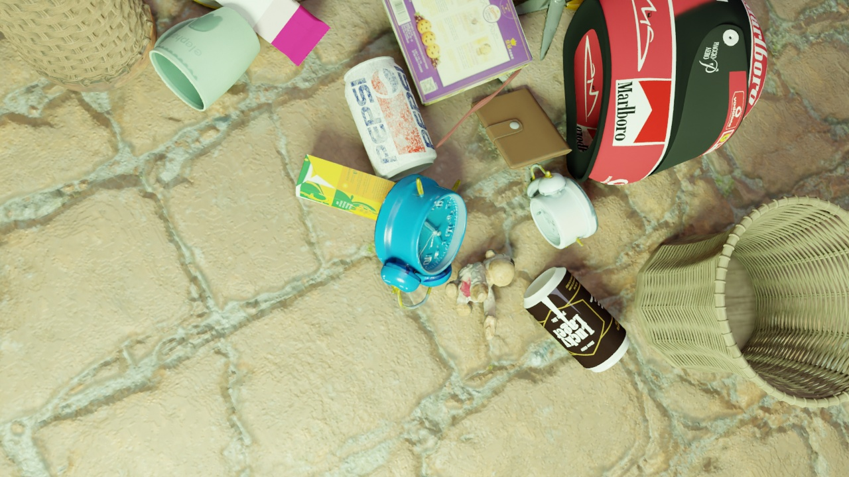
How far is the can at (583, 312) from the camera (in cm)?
76.2
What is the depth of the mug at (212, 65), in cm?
71.0
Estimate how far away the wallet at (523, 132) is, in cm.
78.1
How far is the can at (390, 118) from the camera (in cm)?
74.0
